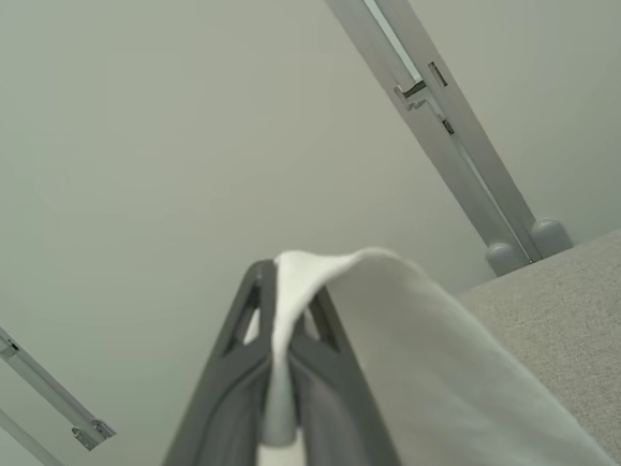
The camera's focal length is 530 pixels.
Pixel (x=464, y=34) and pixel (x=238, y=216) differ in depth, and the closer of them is pixel (x=464, y=34).
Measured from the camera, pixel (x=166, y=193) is 83.9 cm away.
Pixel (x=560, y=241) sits 73.6 cm from the camera.
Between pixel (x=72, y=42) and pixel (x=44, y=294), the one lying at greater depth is pixel (x=44, y=294).
